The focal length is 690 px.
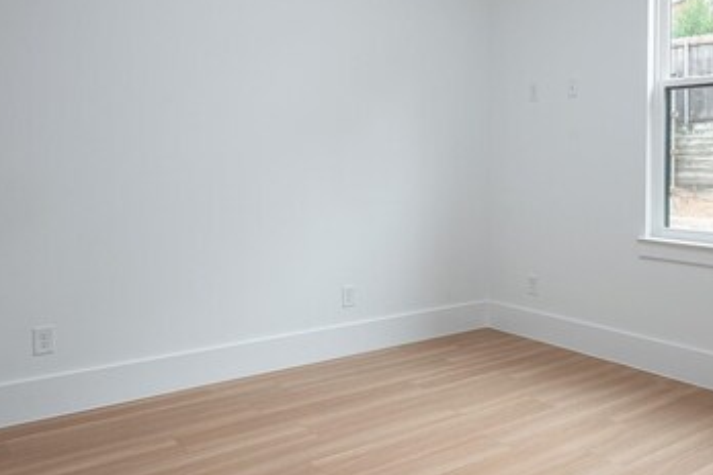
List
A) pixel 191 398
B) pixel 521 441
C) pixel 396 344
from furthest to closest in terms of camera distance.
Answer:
pixel 396 344 → pixel 191 398 → pixel 521 441

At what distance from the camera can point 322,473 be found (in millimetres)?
2716

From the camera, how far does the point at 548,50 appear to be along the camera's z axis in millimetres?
4203

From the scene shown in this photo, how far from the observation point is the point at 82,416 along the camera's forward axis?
3389 millimetres

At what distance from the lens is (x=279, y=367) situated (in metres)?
3.97

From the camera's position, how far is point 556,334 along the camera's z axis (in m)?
4.31

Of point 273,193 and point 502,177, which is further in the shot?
point 502,177

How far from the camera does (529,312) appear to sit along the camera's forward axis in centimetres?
450

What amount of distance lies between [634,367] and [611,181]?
1055 millimetres

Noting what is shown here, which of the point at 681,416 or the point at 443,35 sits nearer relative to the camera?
the point at 681,416

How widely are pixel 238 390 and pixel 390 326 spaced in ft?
3.55

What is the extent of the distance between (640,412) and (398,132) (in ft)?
7.03

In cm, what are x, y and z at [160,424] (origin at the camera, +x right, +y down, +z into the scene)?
(-84, 81, 326)

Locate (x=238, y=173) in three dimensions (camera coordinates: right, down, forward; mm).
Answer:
(-612, -350, 3762)

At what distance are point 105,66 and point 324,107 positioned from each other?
119 centimetres

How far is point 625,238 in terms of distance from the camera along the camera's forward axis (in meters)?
3.82

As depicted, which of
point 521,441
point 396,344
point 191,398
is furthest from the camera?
point 396,344

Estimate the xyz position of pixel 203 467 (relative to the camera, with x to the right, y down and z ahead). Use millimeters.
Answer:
(-566, 868, 2815)

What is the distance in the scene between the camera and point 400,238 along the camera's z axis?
439cm

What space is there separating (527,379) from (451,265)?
3.76ft

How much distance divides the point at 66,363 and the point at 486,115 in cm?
293

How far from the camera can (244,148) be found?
376 centimetres

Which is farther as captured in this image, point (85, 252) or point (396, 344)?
point (396, 344)
